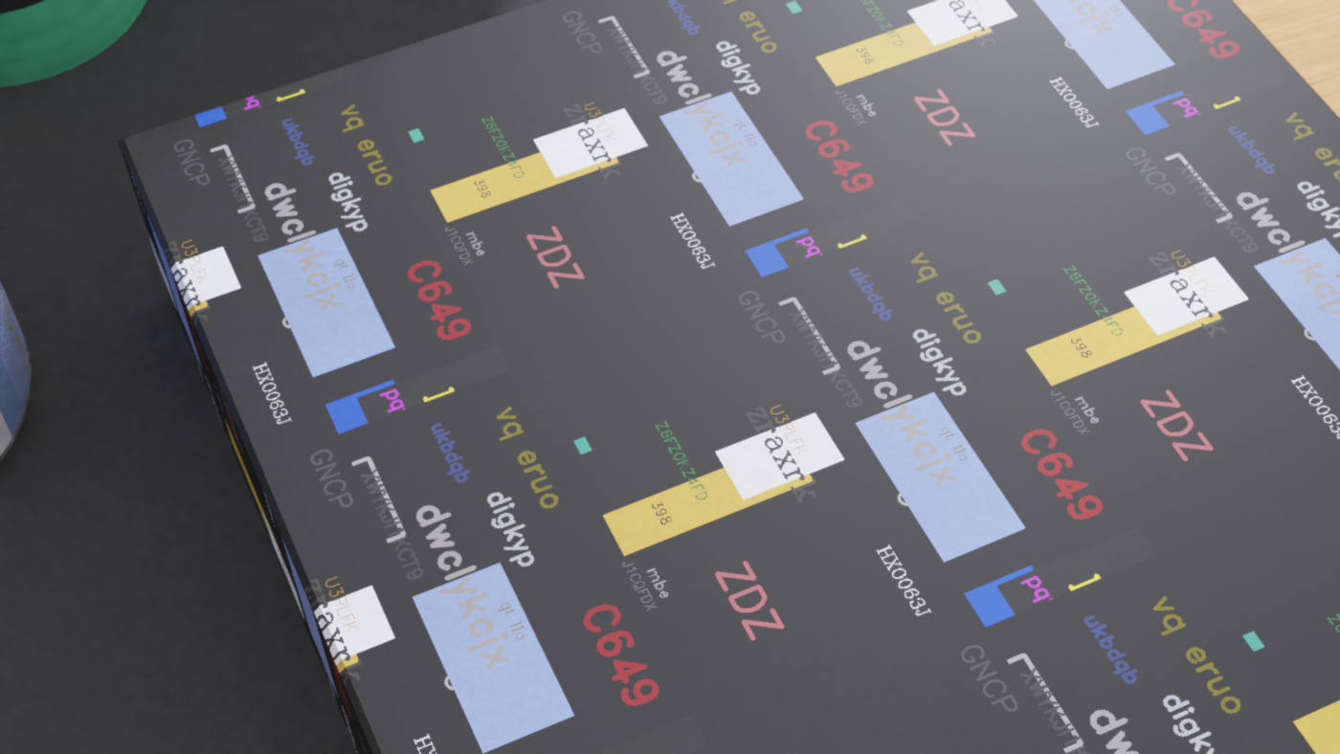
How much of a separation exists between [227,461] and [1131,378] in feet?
0.41

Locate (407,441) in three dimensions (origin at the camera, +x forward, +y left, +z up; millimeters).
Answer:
(257, 32, -8)

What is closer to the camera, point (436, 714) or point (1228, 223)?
point (436, 714)

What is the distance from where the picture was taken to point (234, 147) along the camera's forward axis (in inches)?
11.30

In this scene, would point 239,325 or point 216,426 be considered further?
point 216,426

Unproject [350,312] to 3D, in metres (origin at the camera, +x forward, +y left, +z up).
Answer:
(0.269, 0.040, 0.008)

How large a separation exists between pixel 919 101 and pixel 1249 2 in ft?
3.45

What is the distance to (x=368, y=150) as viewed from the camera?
0.939 feet

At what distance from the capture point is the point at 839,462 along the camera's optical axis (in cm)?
25.4

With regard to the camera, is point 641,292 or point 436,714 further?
point 641,292

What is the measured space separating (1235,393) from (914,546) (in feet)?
0.15

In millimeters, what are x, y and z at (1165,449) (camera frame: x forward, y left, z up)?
(254, -59, -9)

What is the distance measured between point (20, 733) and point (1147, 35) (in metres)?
0.18

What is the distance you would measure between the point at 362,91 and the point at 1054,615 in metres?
0.12

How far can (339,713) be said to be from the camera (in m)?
0.27

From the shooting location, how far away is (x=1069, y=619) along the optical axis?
24.0 cm

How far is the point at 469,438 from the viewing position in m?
0.26

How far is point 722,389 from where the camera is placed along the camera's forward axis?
26.1 cm

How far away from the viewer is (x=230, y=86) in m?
0.34

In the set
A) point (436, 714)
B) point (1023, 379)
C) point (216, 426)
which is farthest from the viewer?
point (216, 426)

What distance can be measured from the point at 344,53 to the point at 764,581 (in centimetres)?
14.1

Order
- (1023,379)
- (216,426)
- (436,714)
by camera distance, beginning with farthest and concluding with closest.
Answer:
(216,426) > (1023,379) > (436,714)

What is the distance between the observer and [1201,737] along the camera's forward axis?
0.23 m
